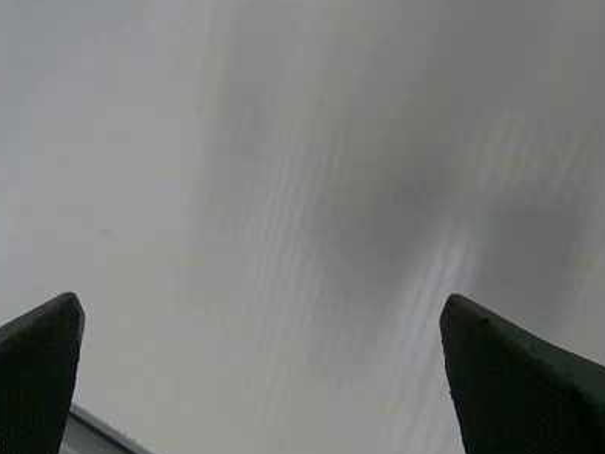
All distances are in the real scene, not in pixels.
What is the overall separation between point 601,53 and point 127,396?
257 mm

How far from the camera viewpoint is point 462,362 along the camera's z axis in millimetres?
139

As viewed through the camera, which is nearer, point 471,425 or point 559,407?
point 559,407

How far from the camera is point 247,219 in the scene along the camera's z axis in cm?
26.5

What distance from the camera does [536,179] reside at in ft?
0.707

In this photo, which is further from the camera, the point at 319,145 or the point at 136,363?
the point at 136,363

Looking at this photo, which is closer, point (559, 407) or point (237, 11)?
point (559, 407)

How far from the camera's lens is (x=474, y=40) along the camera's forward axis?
0.221 m

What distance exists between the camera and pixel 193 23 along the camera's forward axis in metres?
0.269

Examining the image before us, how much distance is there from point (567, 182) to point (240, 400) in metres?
0.165

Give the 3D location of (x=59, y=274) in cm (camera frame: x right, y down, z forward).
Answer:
(-13.2, 2.6, 31.7)

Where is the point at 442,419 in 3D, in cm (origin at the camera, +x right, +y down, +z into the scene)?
(5.5, 7.6, 23.5)

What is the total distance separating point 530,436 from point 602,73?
0.478 ft

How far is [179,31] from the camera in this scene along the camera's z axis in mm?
272

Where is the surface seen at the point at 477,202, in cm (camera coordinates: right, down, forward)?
(6.3, -0.9, 22.4)

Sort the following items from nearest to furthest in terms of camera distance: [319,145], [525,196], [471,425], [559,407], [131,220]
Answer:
[559,407]
[471,425]
[525,196]
[319,145]
[131,220]

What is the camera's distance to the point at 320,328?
9.99 inches

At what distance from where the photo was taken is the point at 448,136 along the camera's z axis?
0.227 metres

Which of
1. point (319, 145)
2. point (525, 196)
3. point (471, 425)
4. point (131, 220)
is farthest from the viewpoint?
point (131, 220)

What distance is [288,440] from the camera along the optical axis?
0.869ft

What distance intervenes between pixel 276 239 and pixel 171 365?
8.7 cm

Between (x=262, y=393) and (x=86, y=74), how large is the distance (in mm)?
177

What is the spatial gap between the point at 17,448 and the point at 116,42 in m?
0.224
